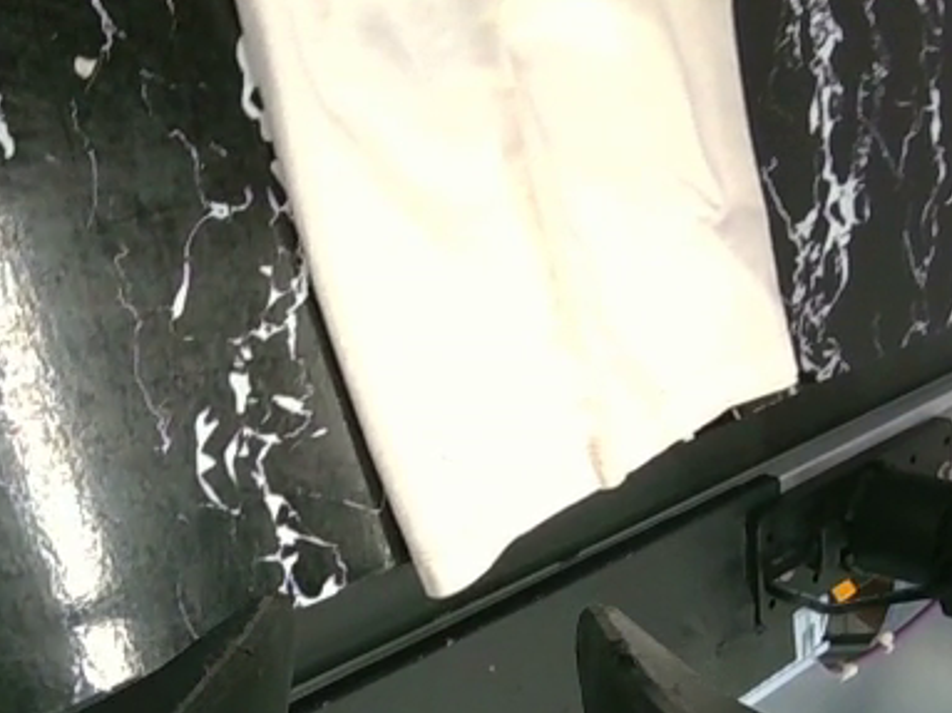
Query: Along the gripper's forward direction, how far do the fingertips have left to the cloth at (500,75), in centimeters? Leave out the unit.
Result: 28.1
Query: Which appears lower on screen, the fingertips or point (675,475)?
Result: the fingertips
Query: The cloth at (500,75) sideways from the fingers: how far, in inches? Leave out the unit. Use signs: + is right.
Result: +0.8
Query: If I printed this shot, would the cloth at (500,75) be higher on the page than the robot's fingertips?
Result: yes
